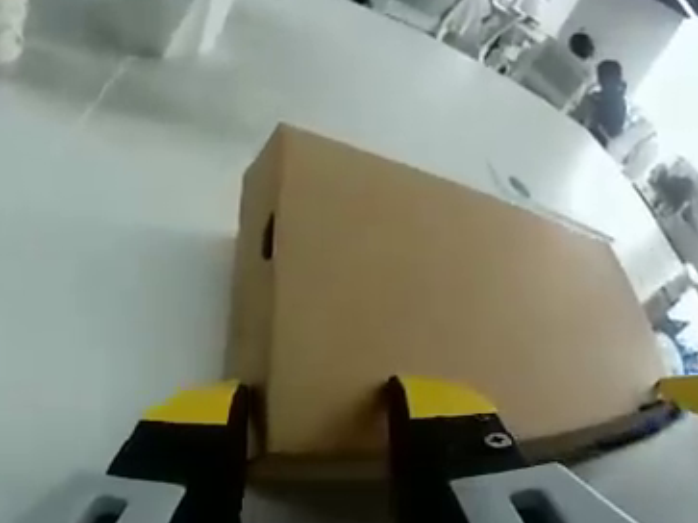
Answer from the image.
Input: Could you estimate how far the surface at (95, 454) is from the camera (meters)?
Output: 0.143
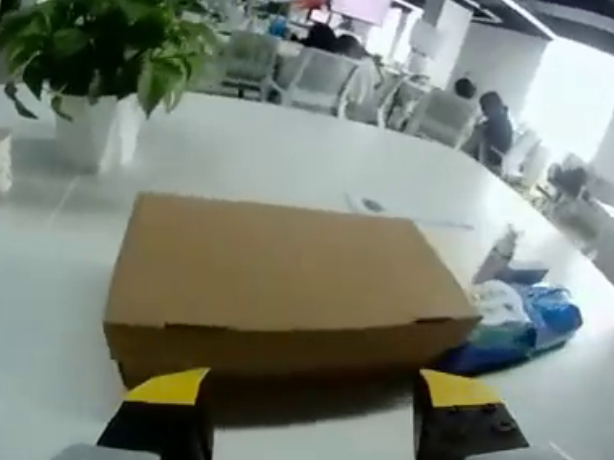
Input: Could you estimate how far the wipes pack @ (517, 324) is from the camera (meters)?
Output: 0.317
